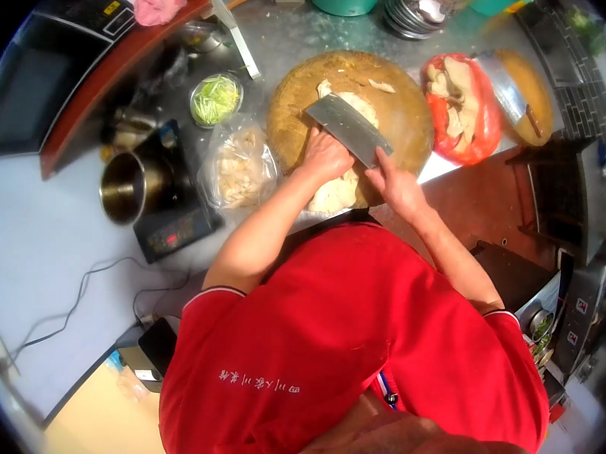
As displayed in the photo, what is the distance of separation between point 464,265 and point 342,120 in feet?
1.224

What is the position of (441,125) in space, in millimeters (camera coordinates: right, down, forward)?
(376, -282, 514)

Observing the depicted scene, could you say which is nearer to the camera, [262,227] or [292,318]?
[292,318]

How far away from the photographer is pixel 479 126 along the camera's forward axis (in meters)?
0.474

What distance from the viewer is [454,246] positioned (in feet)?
1.171

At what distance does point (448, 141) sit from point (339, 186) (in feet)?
1.165

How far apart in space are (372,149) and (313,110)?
147 mm

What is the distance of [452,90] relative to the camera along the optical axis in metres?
0.481

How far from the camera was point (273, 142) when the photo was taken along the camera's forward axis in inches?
19.61

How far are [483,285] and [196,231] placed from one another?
69.1 centimetres

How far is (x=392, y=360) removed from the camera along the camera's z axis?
0.533ft

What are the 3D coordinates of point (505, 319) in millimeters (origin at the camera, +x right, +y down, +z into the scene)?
(304, 139, 232)

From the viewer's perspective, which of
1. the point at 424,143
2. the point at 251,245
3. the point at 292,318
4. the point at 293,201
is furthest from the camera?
the point at 424,143

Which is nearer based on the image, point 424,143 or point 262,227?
point 262,227

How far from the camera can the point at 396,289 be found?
0.817 ft

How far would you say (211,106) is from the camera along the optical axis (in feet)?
1.795

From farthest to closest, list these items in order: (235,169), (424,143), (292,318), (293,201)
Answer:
(235,169), (424,143), (293,201), (292,318)

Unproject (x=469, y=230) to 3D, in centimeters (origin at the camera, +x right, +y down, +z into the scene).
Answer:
(123.8, 1.6, 142.2)

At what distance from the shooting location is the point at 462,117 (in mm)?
492

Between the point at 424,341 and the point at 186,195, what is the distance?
0.622 metres

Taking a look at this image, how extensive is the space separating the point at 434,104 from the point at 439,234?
0.391 meters

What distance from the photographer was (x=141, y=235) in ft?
2.042

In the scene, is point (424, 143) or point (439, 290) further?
point (424, 143)
